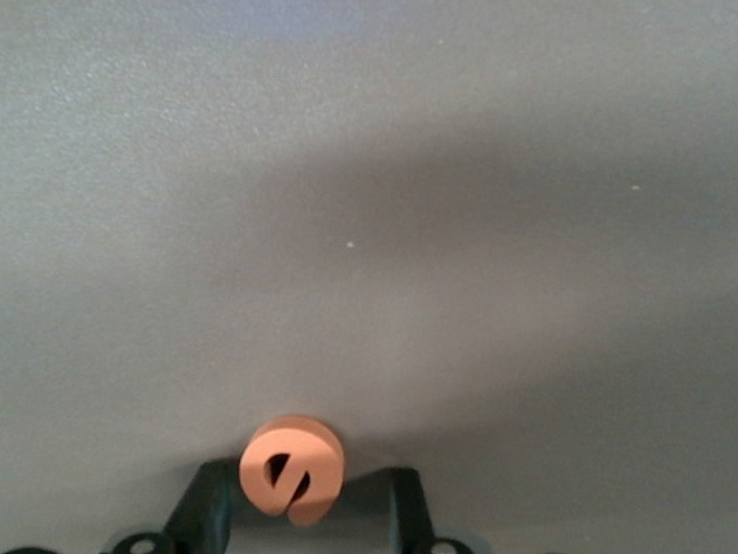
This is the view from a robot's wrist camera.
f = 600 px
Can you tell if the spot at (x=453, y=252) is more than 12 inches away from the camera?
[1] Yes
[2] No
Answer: [2] No
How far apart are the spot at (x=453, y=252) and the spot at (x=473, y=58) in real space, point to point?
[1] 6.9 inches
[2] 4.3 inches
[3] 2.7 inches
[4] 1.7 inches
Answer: [4] 1.7 inches
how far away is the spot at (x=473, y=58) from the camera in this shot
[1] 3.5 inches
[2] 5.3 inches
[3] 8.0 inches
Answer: [2] 5.3 inches
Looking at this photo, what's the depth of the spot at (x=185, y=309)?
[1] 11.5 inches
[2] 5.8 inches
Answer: [2] 5.8 inches
